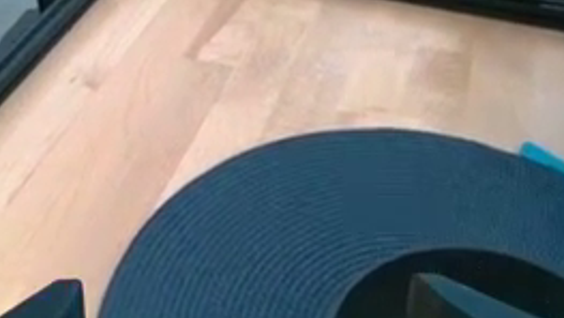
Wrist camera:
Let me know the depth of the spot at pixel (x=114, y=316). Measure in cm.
39.4 cm
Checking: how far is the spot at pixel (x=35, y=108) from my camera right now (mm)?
531 mm
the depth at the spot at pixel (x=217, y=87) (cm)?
56.9 cm
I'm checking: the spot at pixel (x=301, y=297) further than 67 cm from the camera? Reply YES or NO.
NO
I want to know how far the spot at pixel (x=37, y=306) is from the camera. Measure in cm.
9.1 cm
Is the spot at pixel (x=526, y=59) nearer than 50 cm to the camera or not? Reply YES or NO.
NO
